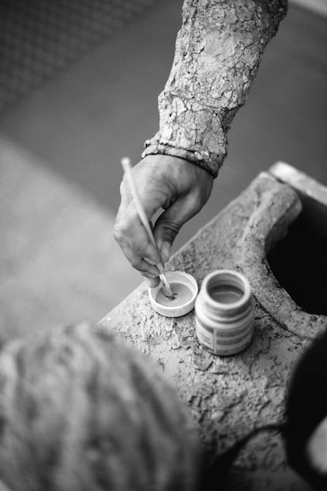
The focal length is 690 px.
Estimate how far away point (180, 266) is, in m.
0.727
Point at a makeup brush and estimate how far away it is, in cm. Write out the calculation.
Position in the image: (146, 223)
Edge pixels: (124, 157), (171, 297)
Span in pixels = sqrt((171 - 124)**2 + (297 - 157)**2) = 148 px
Actual span ~ 13.5 cm
Depth = focal length * actual span / span in pixels = 690 * 13.5 / 148 = 62.9 cm
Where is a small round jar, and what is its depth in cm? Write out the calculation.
Position in the image: (224, 312)
Edge pixels: (223, 355), (225, 269)
Span in pixels = sqrt((225 - 223)**2 + (355 - 269)**2) = 86 px
Actual span ~ 7.8 cm
Depth = focal length * actual span / span in pixels = 690 * 7.8 / 86 = 62.6 cm
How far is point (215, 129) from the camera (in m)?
0.710
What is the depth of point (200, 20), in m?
0.718
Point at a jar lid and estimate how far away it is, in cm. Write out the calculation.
Position in the image: (180, 295)
Edge pixels: (155, 311), (193, 278)
Span in pixels = sqrt((193 - 155)**2 + (311 - 278)**2) = 50 px
Actual span ~ 5.1 cm
Depth = focal length * actual span / span in pixels = 690 * 5.1 / 50 = 70.4 cm
